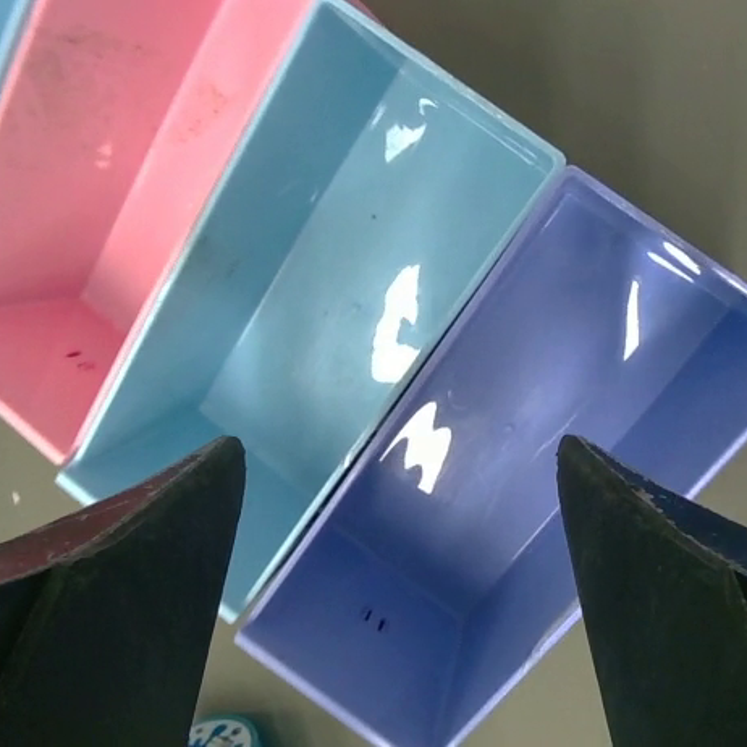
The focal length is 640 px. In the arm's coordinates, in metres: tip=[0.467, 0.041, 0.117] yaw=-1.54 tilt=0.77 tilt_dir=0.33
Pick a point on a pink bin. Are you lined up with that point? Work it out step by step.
Pink bin: at (141, 76)
Spot straight below the gripper: (468, 384)
Error right in the picture ≈ -0.114 m
Error up in the picture ≈ 0.109 m
Picture right, in the arm's axes = (cos(yaw), sin(yaw)) = (cos(-1.54), sin(-1.54)) = (0.031, -1.000)
Picture up, in the arm's axes = (-sin(yaw), cos(yaw)) = (1.000, 0.031)
Move = error right × picture right + error up × picture up = -0.114 × (0.031, -1.000) + 0.109 × (1.000, 0.031) = (0.105, 0.117) m
New position = tip + move = (0.467, 0.041) + (0.105, 0.117) = (0.572, 0.158) m
Length of the move = √(0.105² + 0.117²) = 0.157 m
Lined up (within 0.02 m)? 0.157 ≥ 0.02, so no
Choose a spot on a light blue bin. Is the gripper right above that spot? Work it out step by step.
Light blue bin: at (371, 198)
Spot straight below the gripper: (468, 384)
Error right in the picture ≈ -0.037 m
Error up in the picture ≈ 0.068 m
Picture right, in the arm's axes = (cos(yaw), sin(yaw)) = (cos(-1.54), sin(-1.54)) = (0.031, -1.000)
Picture up, in the arm's axes = (-sin(yaw), cos(yaw)) = (1.000, 0.031)
Move = error right × picture right + error up × picture up = -0.037 × (0.031, -1.000) + 0.068 × (1.000, 0.031) = (0.067, 0.039) m
New position = tip + move = (0.467, 0.041) + (0.067, 0.039) = (0.534, 0.080) m
Length of the move = √(0.067² + 0.039²) = 0.078 m
Lined up (within 0.02 m)? 0.078 ≥ 0.02, so no
